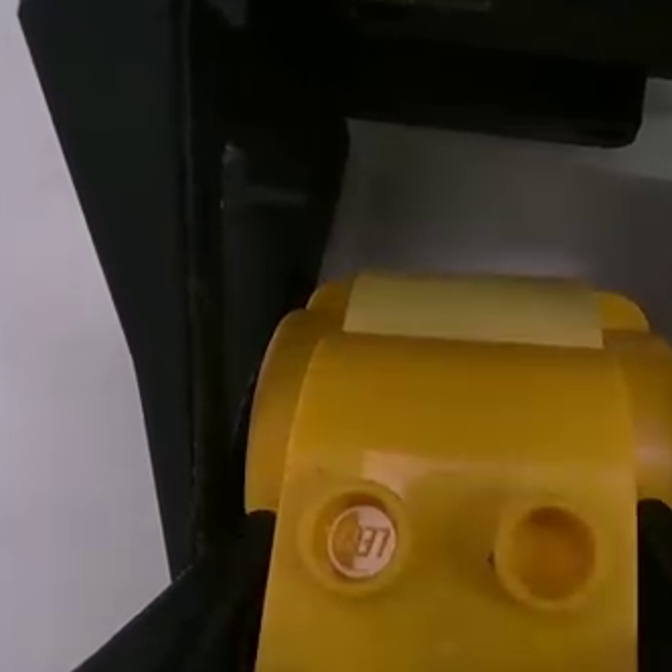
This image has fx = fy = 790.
How big a vertical shift, in the tool frame, aims the gripper at the studded yellow block (m)? Just the number. Positive means up.
Answer:
0.021
